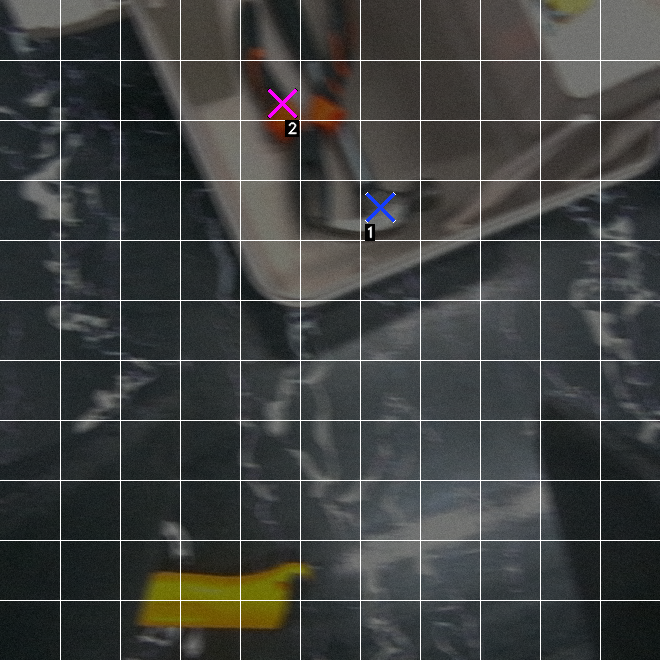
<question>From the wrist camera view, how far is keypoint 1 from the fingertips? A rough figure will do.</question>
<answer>24 cm</answer>
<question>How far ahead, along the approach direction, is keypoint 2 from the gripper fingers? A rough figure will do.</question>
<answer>25 cm</answer>
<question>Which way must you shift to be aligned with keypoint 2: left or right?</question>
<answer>Left</answer>
